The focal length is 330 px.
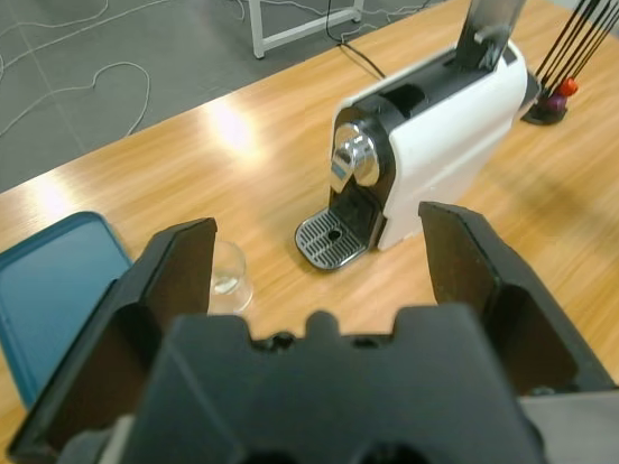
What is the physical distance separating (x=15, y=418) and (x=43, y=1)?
2.819m

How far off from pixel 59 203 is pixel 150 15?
2109 mm

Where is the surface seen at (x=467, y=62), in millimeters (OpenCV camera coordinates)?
(155, -167, 332)

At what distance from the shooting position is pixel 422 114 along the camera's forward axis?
30.2 cm

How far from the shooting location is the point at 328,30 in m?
2.012

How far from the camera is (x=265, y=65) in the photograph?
6.044ft

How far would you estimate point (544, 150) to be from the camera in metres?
0.575

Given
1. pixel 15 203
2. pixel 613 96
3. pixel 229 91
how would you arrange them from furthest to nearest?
pixel 229 91, pixel 613 96, pixel 15 203

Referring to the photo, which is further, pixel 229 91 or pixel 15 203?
pixel 229 91

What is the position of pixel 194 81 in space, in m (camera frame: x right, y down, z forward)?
(-0.595, -0.780, 1.760)

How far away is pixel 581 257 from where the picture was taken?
18.53 inches

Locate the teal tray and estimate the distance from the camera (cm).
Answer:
(43, 290), 43.0 cm

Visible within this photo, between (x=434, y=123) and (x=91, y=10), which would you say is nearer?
(x=434, y=123)

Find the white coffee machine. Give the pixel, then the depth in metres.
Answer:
(427,145), 0.311 metres

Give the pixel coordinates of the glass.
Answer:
(227, 277)

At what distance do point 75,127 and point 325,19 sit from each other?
1.483m

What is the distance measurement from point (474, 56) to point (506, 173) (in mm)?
284

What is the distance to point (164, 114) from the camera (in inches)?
64.14

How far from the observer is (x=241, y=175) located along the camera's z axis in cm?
53.5

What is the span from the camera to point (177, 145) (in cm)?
56.3
